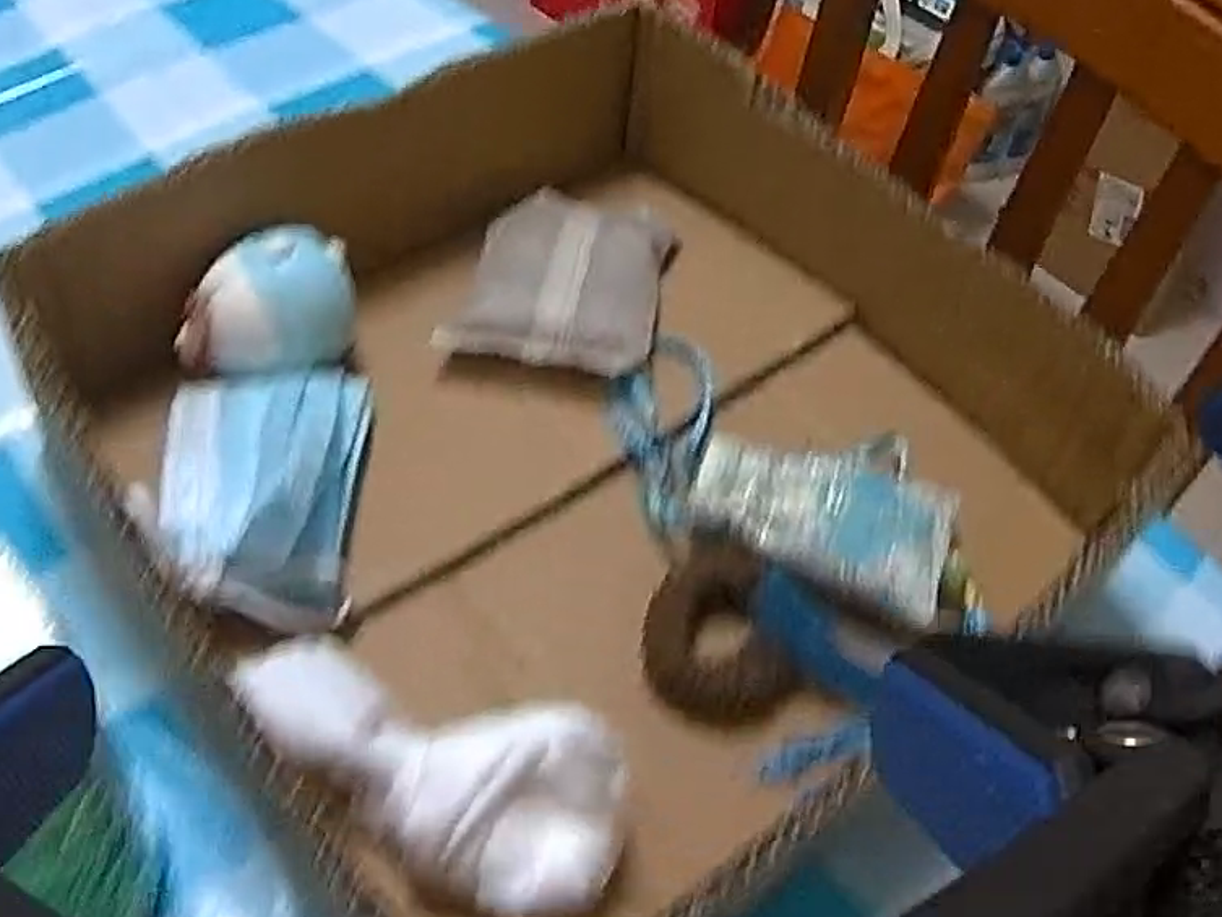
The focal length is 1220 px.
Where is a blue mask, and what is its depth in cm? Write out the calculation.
Pixel: (257, 450)
Edge pixels: (161, 478), (351, 506)
Size in the image = √((351 − 161)² + (506 − 478)²) = 192 px
Physical size ≈ 5.2 cm
Depth = focal length × physical size / size in the image = 1220 × 5.2 / 192 = 33.0 cm
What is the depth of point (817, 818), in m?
0.22
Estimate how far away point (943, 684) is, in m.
0.12
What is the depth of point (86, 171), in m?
0.47
